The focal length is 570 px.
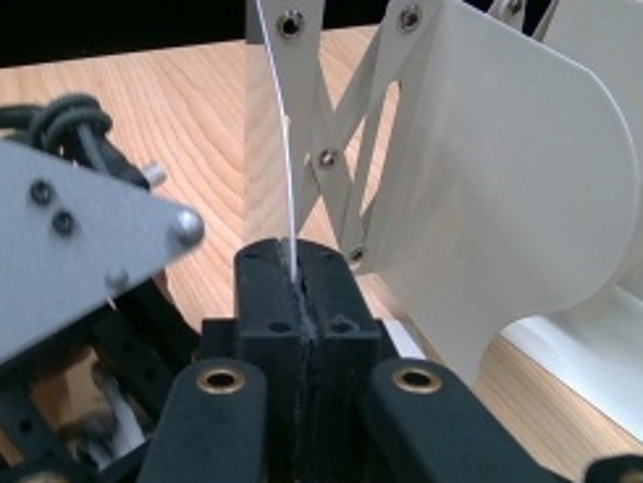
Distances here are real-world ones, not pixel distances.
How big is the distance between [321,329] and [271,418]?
0.046 ft

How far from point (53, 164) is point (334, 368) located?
65 mm

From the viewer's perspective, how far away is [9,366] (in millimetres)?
135

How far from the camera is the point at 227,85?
1.568 feet

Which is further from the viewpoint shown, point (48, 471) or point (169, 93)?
point (169, 93)

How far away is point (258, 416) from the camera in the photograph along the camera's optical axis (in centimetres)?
6.2

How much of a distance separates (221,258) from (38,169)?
21.9cm

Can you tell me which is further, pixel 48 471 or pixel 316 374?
pixel 316 374

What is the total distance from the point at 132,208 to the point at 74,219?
1.1cm

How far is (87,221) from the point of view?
0.104 metres

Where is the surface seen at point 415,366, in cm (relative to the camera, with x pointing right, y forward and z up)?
(1.2, 7.5, -1.6)

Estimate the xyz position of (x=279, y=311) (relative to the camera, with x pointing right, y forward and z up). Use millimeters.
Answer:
(-6, 84, -10)

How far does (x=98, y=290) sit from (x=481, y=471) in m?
0.076

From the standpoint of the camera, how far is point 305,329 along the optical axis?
8.3 centimetres

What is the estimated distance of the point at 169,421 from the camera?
0.059 metres

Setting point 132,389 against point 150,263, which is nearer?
point 150,263

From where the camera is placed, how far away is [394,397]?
0.067 meters

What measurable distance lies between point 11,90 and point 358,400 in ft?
1.492

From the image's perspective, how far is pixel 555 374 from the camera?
0.287m

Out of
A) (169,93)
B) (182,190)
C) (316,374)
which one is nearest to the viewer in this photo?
(316,374)

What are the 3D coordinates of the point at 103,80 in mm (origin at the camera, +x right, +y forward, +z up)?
(-182, 459, 136)

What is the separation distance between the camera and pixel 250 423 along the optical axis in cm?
6.0

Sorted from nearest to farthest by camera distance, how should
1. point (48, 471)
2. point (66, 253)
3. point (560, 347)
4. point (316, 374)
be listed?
point (48, 471) → point (316, 374) → point (66, 253) → point (560, 347)
